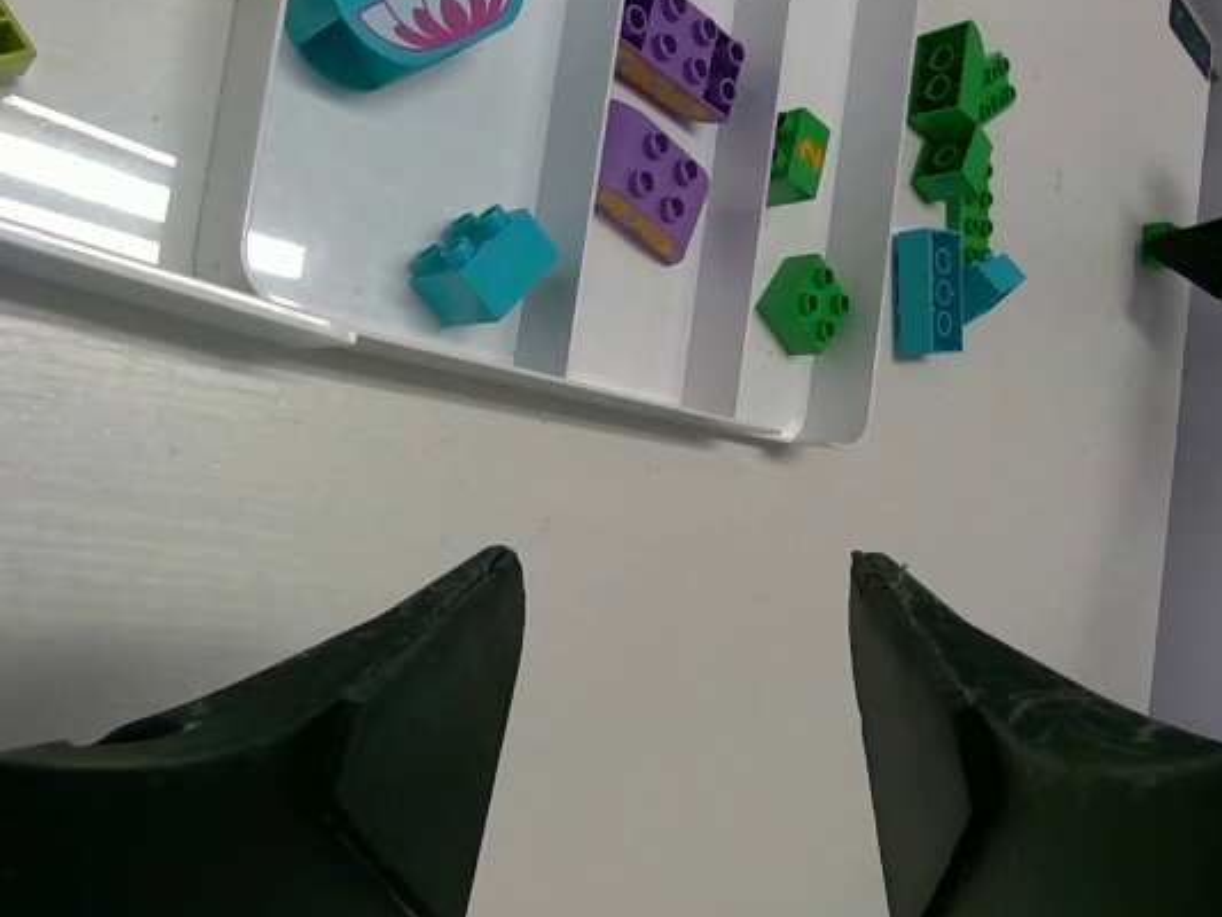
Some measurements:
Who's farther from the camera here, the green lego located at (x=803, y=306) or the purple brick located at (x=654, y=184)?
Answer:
green lego
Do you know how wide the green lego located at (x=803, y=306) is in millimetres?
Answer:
36
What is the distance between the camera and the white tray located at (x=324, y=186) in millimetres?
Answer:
260
